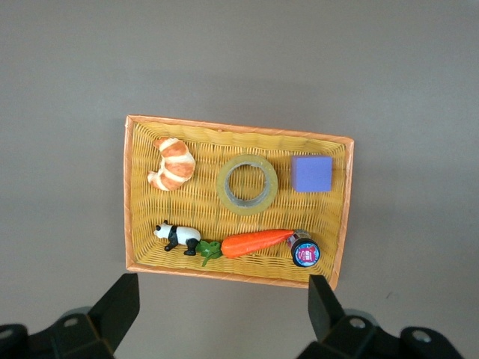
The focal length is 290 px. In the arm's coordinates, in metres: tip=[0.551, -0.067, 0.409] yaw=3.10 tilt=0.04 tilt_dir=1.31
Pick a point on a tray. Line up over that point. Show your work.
Tray: at (225, 274)
Spot straight below the gripper: (238, 188)
Gap right in the image ≈ -0.027 m
Gap up in the image ≈ -0.153 m
Image right, in the arm's axes = (cos(yaw), sin(yaw)) = (cos(3.10), sin(3.10)) = (-0.999, 0.042)
Image up, in the arm's axes = (-sin(yaw), cos(yaw)) = (-0.042, -0.999)
Move = gap right · image right + gap up · image up = -0.027 · (-0.999, 0.042) + (-0.153) · (-0.042, -0.999) = (0.033, 0.152) m
Target = tip + move = (0.551, -0.067) + (0.033, 0.152) = (0.584, 0.085) m
Distance to move = √(0.033² + 0.152²) = 0.156 m
Lined up to begin with (within 0.02 m)? 0.156 ≥ 0.02, so no
